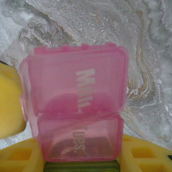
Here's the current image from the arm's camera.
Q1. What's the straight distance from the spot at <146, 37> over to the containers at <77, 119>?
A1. 17.4 centimetres

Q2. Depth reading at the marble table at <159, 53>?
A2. 18.6 centimetres

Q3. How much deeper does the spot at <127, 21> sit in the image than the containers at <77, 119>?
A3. 14.1 centimetres

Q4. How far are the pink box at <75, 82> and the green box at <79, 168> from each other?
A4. 4.2 centimetres

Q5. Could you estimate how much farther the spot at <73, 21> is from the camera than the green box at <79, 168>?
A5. 17.3 centimetres

